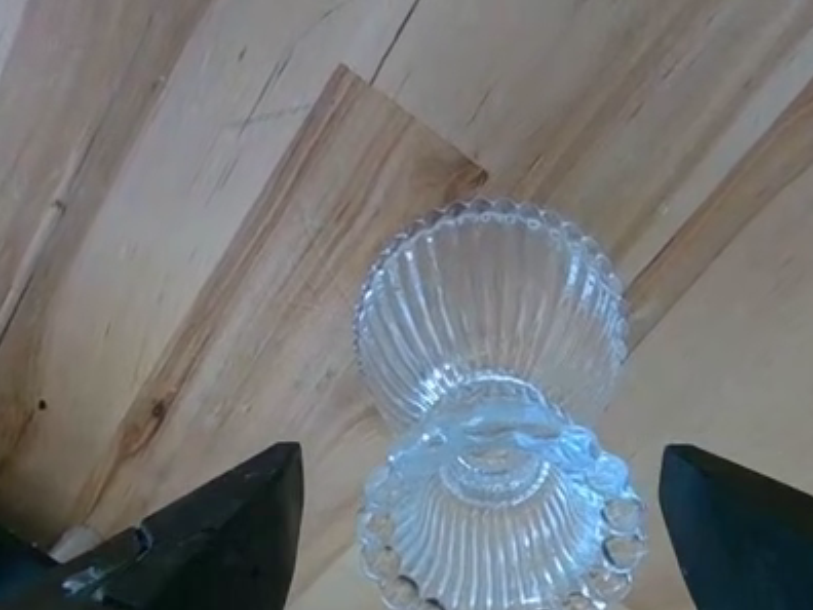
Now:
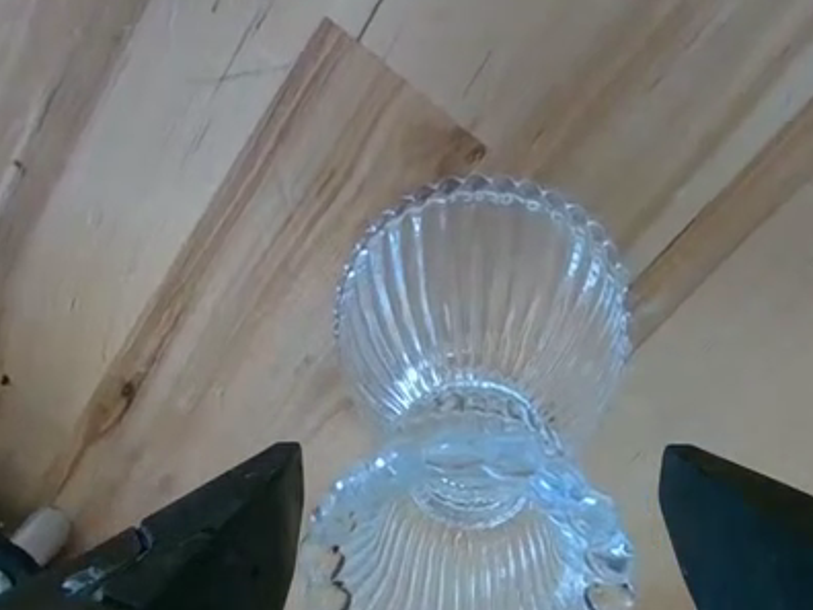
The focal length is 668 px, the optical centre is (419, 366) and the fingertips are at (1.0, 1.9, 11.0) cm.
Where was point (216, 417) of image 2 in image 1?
[242, 433]
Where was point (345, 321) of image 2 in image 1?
[367, 334]
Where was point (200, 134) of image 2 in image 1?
[227, 171]
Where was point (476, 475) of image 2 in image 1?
[503, 452]
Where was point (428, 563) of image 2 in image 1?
[463, 535]
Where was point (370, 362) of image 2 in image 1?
[395, 366]
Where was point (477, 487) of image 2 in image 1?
[497, 473]
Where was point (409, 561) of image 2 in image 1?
[447, 533]
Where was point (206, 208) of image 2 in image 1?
[232, 239]
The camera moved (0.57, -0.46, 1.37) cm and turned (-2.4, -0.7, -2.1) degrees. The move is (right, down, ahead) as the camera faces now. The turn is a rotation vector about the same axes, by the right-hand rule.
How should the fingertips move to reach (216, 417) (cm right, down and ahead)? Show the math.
Match in image 1: (242, 433)
Lens distortion: small
With the camera's turn undone = (242, 433) rotated by (2.4, 0.7, 2.1) degrees = (249, 398)
Shift in x = 249 - 216 = 33 px
Pixels from centre = 249 - 419 = -170 px
Depth = (focal length * move right - pixels from centre * move ahead) / shift = (668 * 0.57 - (-170) * 1.37) / 33 = (380.76 - (-232.9)) / 33 = 613.66 / 33 = 18.6 cm
Right of the camera = (x - centre x) * depth / focal length = (216 - 419) * 18.6 / 668 = -5.7 cm
Down from the camera = (y - centre y) * depth / focal length = (417 - 366) * 18.6 / 668 = 1.4 cm
Offset = (right, down, depth) - fingertips = (-5.7, 1.4, 18.6) - (1.0, 1.9, 11.0) = (-6.7, -0.5, 7.6) cm
Would closing now pinch that exact spot? no
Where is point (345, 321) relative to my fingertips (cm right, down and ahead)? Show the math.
Match in image 1: (367, 334)
Lens distortion: small
With the camera's turn undone = (367, 334) rotated by (2.4, 0.7, 2.1) degrees = (377, 304)
Shift in x = 377 - 345 = 32 px
Pixels from centre = 377 - 419 = -42 px
Depth = (focal length * move right - pixels from centre * move ahead) / shift = (668 * 0.57 - (-42) * 1.37) / 32 = (380.76 - (-57.54)) / 32 = 438.3 / 32 = 13.7 cm
Right of the camera = (x - centre x) * depth / focal length = (345 - 419) * 13.7 / 668 = -1.5 cm
Down from the camera = (y - centre y) * depth / focal length = (321 - 366) * 13.7 / 668 = -0.9 cm
Offset = (right, down, depth) - fingertips = (-1.5, -0.9, 13.7) - (1.0, 1.9, 11.0) = (-2.5, -2.8, 2.7) cm
Would closing now pinch that exact spot? no
